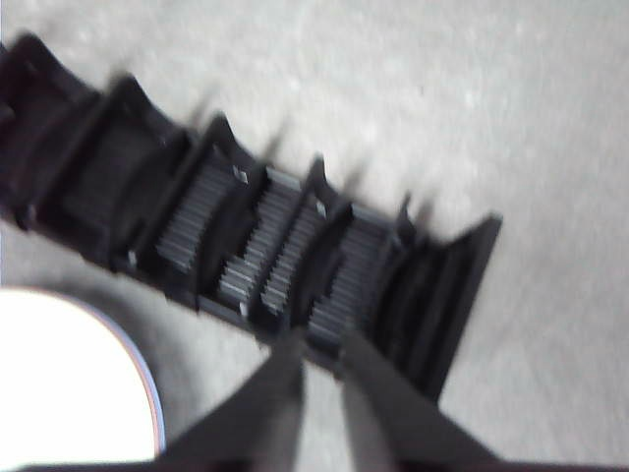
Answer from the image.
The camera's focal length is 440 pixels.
Query: Give me the depth of the point at [539, 350].
Result: 11.9 inches.
Query: camera to the point at [68, 185] distance pls
Result: 10.6 inches.
Query: Please tell me the depth of the point at [577, 259] as seen from the camera.
Result: 12.7 inches.
Query: Which is closer to where the photo was taken from, the point at [614, 115] or the point at [286, 371]?
Result: The point at [286, 371].
Query: distance from camera to the point at [601, 274]?
Result: 12.5 inches.
Query: Tell me the distance from the viewpoint to the point at [552, 182].
Result: 13.4 inches.
Query: Using depth, how far is the point at [577, 259] from the point at [601, 274]?
Result: 0.8 inches.
